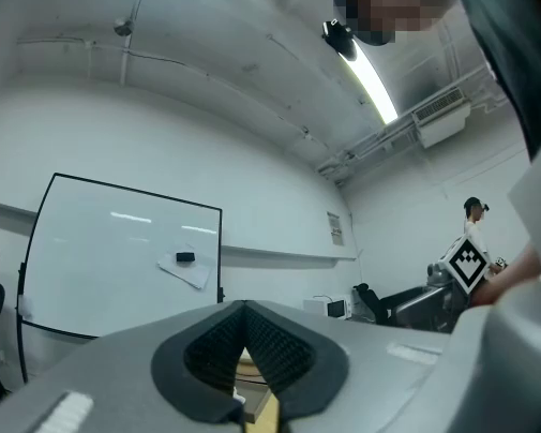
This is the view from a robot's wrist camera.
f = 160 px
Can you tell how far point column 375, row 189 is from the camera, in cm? Along the camera's viewing axis, point column 375, row 189 is 291.4 cm out.
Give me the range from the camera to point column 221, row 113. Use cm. The distance from the camera to point column 221, row 113 is 181.9 cm.
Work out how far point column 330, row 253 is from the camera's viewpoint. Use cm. In this image, the depth of point column 330, row 253 is roughly 231.6 cm.
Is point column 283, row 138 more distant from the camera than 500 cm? no
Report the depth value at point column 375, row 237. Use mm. Looking through the camera, point column 375, row 237 is about 2765 mm away.
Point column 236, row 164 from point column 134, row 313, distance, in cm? The straight-line distance between point column 236, row 164 and point column 134, row 313 is 161.9 cm.
